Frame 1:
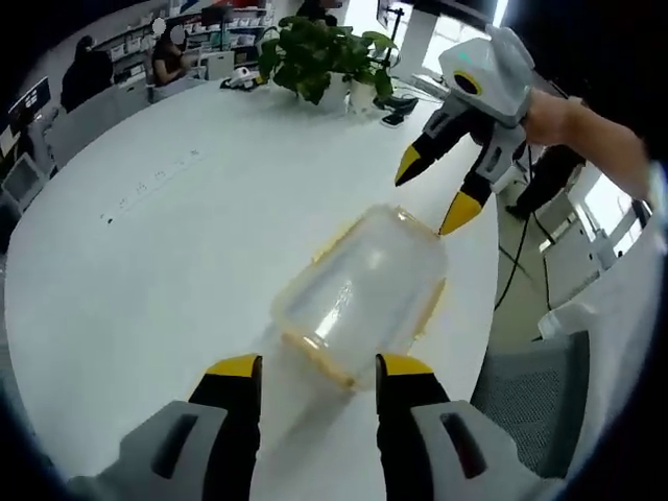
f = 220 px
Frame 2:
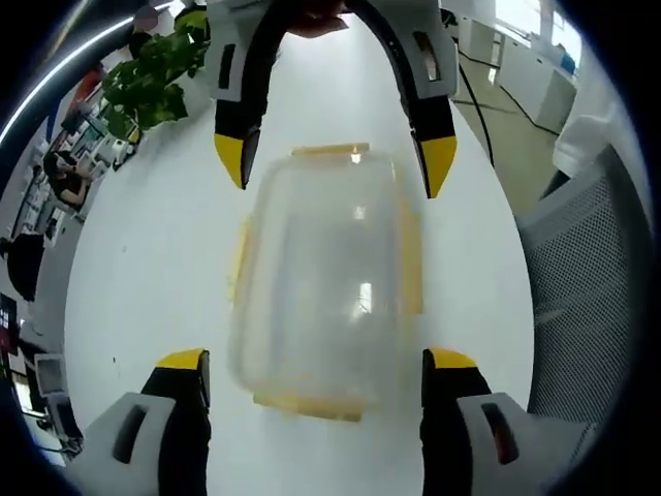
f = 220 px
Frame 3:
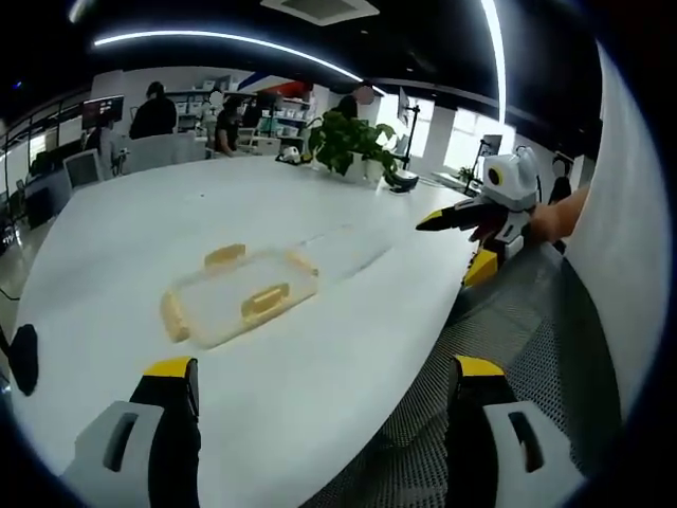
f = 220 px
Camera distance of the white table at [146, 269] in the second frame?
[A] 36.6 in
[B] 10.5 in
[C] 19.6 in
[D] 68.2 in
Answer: B
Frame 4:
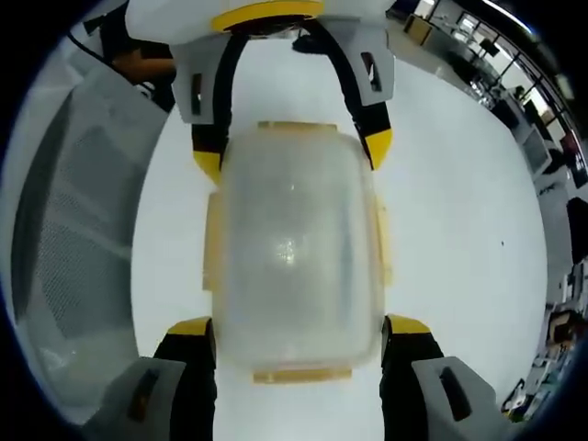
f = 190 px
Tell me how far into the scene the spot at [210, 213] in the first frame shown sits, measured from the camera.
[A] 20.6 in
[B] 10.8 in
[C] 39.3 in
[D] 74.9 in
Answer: B
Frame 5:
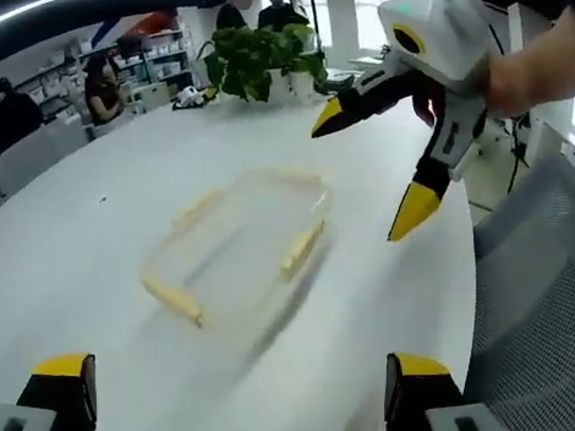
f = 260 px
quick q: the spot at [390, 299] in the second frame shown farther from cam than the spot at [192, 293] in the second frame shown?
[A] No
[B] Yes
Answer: A
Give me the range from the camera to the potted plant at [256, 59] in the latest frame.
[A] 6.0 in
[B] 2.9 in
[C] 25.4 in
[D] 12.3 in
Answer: C
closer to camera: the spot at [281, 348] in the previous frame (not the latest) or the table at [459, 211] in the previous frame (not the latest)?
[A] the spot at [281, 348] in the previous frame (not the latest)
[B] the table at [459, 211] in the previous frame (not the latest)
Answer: A
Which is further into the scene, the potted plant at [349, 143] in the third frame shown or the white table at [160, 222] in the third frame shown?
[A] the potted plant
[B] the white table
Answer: A
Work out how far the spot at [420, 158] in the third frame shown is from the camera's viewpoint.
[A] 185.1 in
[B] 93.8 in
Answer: A
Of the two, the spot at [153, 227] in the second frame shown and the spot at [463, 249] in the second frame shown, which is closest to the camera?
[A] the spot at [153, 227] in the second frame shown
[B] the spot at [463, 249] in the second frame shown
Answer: B
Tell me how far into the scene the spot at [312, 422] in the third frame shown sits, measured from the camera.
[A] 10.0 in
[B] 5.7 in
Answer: B
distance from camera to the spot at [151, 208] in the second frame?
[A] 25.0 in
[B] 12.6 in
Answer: B
